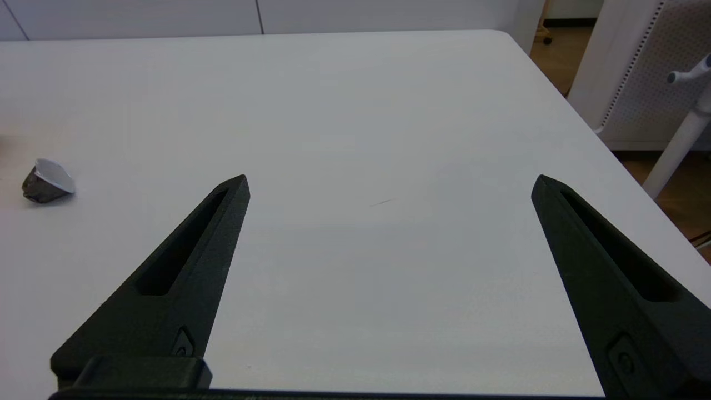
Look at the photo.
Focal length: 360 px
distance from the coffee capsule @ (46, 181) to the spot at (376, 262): 33.0 cm
